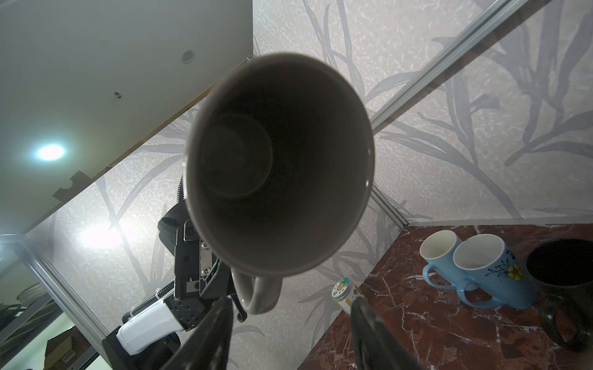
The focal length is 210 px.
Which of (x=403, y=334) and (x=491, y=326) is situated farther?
(x=403, y=334)

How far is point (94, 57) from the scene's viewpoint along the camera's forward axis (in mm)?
1168

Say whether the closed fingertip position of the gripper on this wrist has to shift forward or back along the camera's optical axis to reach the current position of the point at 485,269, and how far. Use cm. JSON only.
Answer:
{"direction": "forward", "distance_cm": 25.1}

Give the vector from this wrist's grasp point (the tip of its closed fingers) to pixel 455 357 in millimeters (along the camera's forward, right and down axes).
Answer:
(286, 306, 242)

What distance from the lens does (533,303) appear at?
0.352 m

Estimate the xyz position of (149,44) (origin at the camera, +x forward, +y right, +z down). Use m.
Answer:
(1.282, -0.855, -0.821)

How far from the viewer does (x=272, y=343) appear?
75.8cm

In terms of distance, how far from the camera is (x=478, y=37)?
34.6 cm

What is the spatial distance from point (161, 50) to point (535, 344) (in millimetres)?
1889

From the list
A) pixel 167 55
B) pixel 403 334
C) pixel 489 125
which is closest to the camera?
pixel 489 125

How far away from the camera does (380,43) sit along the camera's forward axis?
491 millimetres

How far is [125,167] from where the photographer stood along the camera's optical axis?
77.4 cm

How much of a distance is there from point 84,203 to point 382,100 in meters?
1.034

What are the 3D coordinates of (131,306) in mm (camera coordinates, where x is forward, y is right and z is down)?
(706, -531, 380)

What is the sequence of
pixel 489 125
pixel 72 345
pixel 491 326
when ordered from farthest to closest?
pixel 72 345 > pixel 489 125 > pixel 491 326

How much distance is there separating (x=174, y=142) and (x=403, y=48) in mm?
797

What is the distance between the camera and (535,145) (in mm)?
400

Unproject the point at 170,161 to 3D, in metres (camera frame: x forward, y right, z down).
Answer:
(0.802, -0.452, -0.089)

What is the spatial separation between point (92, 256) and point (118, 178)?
0.262m

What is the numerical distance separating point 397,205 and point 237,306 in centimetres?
80.3

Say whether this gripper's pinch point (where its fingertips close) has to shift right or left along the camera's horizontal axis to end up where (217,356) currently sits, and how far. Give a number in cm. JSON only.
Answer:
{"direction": "left", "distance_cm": 2.5}

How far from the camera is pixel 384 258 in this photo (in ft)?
2.586

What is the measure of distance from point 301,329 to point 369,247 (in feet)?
1.305

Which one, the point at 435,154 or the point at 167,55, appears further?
the point at 167,55

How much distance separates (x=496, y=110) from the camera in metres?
0.410

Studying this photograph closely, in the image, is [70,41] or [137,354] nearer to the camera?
[137,354]

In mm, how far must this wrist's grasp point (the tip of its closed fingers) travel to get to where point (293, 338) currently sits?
825
